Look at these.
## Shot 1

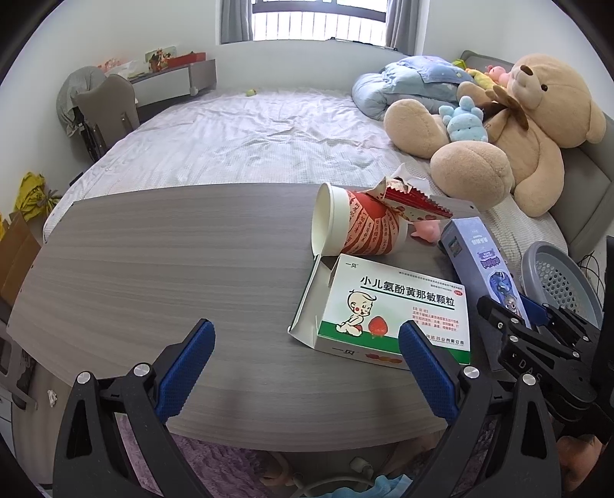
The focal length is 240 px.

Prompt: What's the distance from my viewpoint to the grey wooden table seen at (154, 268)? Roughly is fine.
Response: about 214 mm

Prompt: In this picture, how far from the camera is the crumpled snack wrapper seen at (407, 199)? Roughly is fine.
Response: about 142 mm

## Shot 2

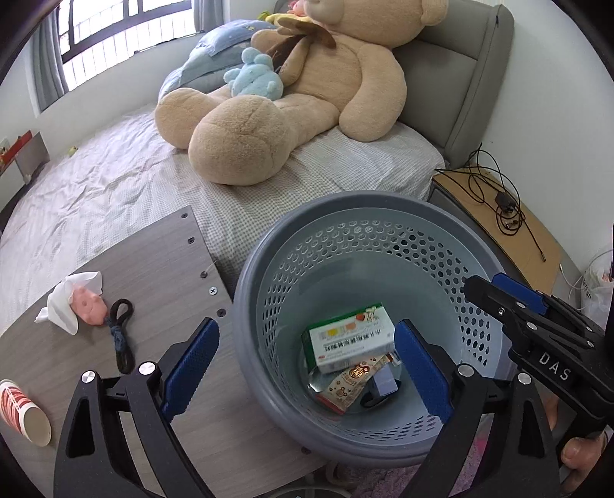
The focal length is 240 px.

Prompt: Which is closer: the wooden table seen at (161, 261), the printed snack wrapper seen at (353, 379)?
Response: the wooden table

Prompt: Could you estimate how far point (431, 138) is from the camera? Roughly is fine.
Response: about 659 mm

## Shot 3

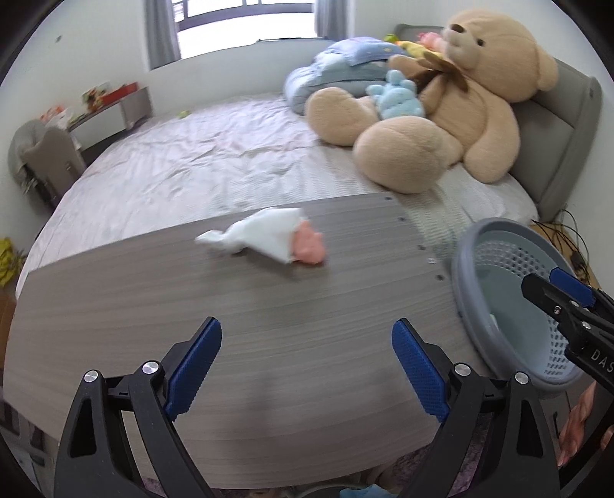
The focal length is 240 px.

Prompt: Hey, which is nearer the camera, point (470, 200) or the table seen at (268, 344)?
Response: the table seen at (268, 344)

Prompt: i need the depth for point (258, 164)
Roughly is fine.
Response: about 592 mm

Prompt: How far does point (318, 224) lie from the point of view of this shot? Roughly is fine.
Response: about 286 mm

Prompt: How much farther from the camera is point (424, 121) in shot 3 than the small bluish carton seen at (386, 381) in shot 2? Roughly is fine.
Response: 48 mm

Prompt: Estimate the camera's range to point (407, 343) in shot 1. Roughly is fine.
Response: about 102 mm

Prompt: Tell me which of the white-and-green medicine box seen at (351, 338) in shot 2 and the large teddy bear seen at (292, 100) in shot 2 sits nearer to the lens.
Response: the white-and-green medicine box

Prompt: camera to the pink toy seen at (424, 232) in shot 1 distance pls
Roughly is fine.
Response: about 246 mm

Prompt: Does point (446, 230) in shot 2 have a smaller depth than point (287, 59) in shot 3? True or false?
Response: true

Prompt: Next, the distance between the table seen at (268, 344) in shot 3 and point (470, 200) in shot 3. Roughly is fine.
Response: about 619 mm

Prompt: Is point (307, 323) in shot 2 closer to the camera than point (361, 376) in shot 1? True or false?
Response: false

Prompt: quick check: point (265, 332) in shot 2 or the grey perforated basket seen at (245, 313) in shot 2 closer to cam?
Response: the grey perforated basket seen at (245, 313) in shot 2

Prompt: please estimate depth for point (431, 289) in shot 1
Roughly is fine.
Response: about 179 mm

